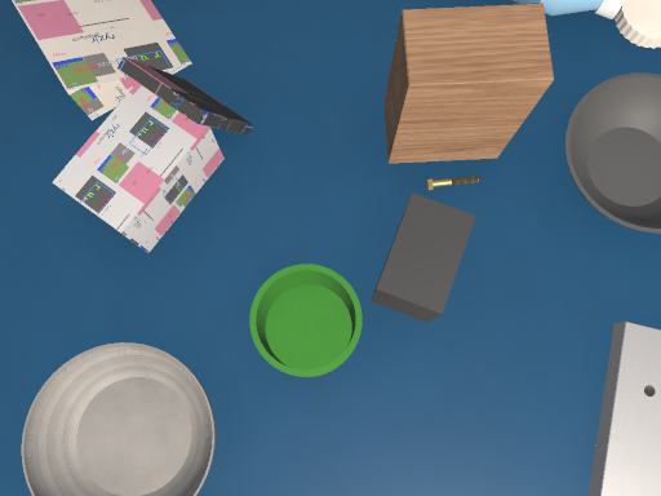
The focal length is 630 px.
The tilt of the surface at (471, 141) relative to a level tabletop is 90°.
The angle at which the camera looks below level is 77°.
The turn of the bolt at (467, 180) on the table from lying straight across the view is 7°.
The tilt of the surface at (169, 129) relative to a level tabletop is 0°.
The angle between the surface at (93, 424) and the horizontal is 0°.
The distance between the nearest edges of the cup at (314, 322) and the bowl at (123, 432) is 4.1 centimeters.
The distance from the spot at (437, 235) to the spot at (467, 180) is 7.8 centimeters.
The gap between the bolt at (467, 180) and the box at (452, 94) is 1.3 centimeters.
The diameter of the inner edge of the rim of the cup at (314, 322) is 5.9 centimeters.
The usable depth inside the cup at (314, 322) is 4.9 centimeters.
